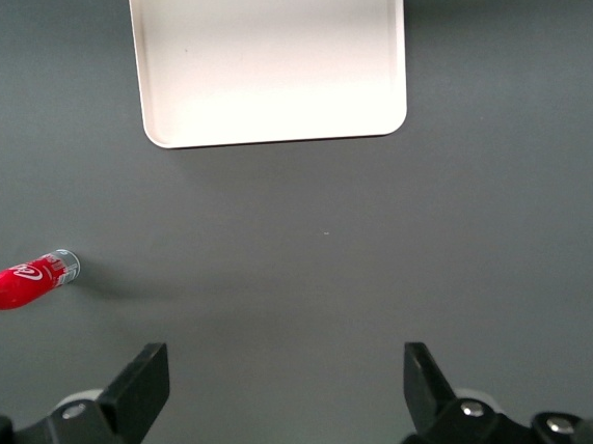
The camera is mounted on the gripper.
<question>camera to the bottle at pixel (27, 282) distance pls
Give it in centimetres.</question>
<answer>It's 52.7 cm away.</answer>
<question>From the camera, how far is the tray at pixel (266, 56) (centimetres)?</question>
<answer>It's about 56.6 cm away.</answer>
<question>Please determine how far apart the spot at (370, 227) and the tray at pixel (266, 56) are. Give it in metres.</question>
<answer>0.292 m or so.</answer>
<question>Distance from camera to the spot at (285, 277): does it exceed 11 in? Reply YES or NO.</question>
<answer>YES</answer>
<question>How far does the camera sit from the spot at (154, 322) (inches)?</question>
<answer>25.0 in or so.</answer>
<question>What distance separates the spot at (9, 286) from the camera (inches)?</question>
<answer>Roughly 20.0 in.</answer>
